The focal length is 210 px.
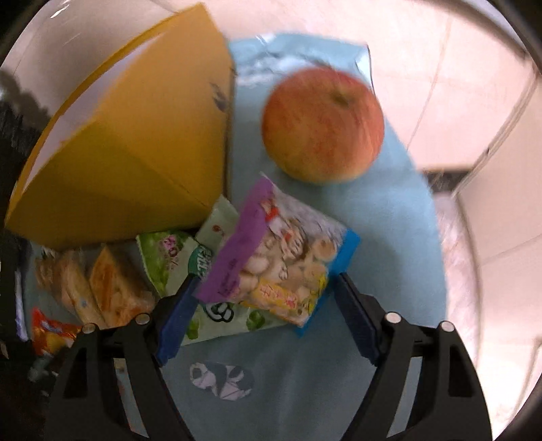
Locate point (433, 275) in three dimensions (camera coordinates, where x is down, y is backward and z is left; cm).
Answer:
(3.4, -10.0, -10.6)

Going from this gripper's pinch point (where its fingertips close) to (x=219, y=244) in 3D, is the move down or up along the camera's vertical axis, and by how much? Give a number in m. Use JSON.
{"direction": "up", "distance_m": 0.023}

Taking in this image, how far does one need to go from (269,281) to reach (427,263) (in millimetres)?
102

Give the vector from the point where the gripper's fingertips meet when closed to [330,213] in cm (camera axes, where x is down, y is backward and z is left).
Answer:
(-4.2, -0.4, -4.0)

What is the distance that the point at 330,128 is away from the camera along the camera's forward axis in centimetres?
9.0

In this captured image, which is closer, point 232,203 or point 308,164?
point 308,164

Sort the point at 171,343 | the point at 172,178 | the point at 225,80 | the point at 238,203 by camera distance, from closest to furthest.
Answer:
the point at 171,343 < the point at 172,178 < the point at 238,203 < the point at 225,80

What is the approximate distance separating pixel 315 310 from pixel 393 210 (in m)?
0.082

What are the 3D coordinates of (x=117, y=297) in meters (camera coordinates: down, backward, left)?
(0.057, -0.118, 0.114)

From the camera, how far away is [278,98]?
0.093 meters

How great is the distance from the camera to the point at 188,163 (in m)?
0.102

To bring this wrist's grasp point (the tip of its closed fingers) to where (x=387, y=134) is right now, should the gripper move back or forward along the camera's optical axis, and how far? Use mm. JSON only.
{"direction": "forward", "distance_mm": 21}

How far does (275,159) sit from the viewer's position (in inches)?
4.77

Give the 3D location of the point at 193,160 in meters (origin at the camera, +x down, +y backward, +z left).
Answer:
(-0.034, -0.108, 0.042)

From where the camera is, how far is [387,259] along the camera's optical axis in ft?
0.369

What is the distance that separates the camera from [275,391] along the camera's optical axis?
0.331ft

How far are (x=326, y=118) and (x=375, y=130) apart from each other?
0.028 meters

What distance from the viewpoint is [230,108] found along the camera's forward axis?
0.627 feet

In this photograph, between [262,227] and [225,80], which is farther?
[225,80]

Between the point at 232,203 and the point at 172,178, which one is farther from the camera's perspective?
the point at 232,203

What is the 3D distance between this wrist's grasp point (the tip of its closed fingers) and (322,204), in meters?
0.061

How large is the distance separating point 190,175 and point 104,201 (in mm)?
51

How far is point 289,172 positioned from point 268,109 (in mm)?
41

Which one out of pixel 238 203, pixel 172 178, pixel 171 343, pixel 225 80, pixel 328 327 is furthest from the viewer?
pixel 225 80

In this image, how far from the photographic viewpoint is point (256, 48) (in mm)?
228

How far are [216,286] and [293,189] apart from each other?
87 millimetres

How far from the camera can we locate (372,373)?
3.54 inches
